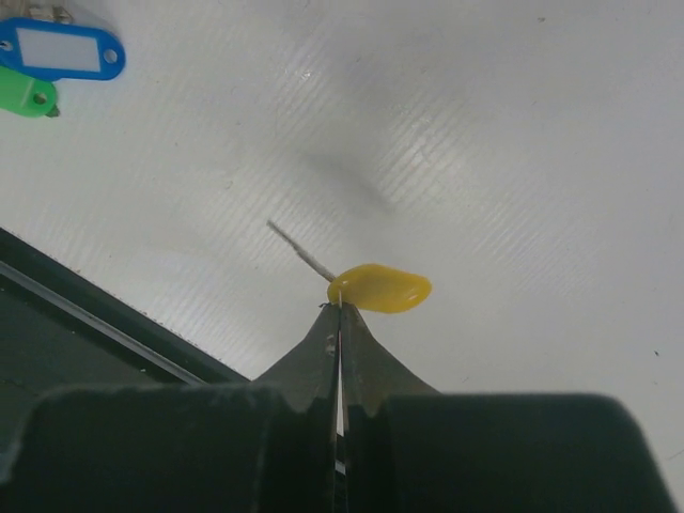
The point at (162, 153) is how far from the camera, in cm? approximately 21.5 centimetres
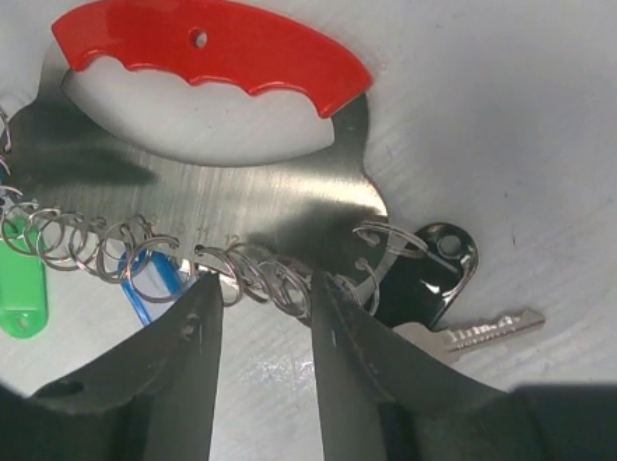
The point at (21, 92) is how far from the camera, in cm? approximately 20.3 centimetres
